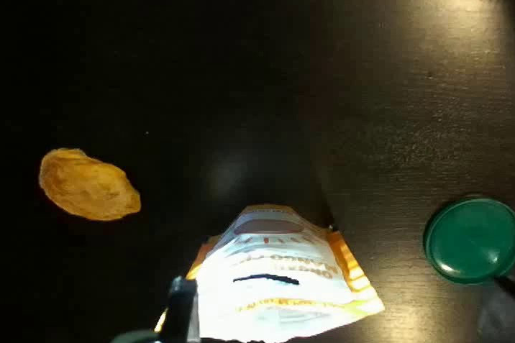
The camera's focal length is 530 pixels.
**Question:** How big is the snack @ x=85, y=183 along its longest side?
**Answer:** That's around 9.7 centimeters.

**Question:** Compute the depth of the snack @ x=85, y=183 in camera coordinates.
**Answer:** 48.6 centimeters from the camera.

